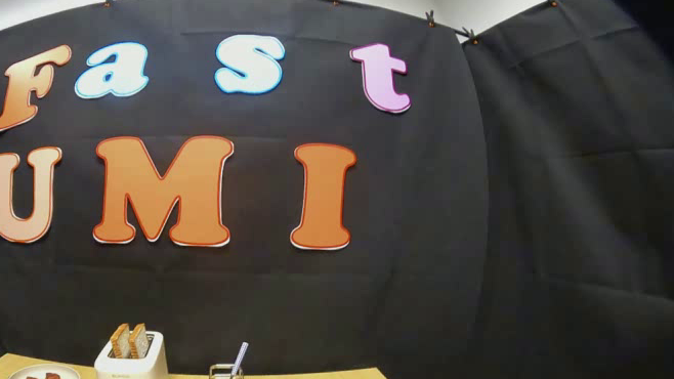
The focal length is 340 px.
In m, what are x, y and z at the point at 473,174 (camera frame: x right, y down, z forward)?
(0.405, -0.069, 0.940)

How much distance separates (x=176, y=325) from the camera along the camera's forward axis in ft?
2.191

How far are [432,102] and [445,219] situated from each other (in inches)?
15.65

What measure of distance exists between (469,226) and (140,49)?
3.522ft

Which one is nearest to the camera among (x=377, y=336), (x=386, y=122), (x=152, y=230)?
(x=152, y=230)

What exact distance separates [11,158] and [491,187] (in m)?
1.393

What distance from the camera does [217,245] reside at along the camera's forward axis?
2.362 ft

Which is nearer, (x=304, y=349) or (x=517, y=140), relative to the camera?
(x=304, y=349)

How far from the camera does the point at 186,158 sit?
735 mm

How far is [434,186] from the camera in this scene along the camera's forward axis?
2.953 ft

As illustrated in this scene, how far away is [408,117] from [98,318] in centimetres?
104.0

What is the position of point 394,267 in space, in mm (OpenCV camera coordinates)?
(153, 219, 829)

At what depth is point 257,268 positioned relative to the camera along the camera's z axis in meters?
0.739

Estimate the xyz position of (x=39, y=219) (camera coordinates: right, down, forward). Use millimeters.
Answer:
(-763, 43, 625)

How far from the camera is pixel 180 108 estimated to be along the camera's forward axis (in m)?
0.762

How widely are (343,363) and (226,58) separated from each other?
0.975 metres

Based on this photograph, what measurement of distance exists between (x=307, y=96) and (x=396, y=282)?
58.7 centimetres

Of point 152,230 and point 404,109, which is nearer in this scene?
point 152,230

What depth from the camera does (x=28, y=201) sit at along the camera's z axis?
62.4 centimetres

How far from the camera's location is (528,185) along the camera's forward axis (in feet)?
2.786

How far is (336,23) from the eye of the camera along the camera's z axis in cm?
94.8

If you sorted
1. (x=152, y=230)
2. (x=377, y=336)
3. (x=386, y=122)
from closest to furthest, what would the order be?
(x=152, y=230), (x=377, y=336), (x=386, y=122)

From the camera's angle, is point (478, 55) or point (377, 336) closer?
point (377, 336)
